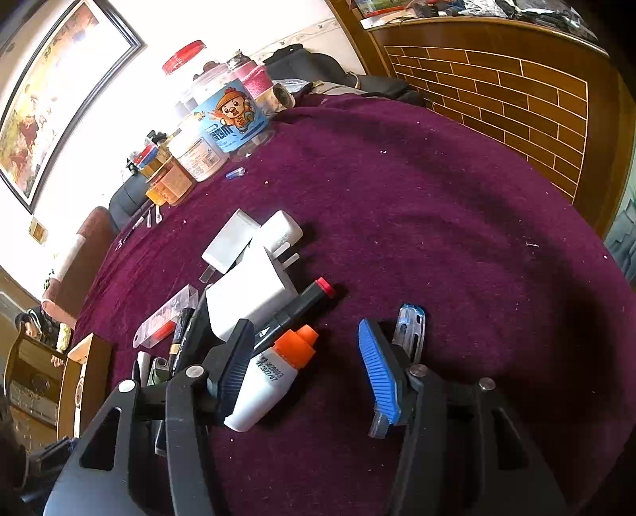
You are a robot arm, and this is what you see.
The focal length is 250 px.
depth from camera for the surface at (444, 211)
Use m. About 0.142 m.
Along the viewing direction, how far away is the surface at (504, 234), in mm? It's roughly 108 mm from the lens.
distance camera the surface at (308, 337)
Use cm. It's roughly 12.9 cm from the lens.
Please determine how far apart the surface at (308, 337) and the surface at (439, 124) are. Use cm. approx 20.7 cm
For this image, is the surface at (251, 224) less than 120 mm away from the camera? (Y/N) N
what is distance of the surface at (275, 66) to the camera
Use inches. Roughly 44.1 in.
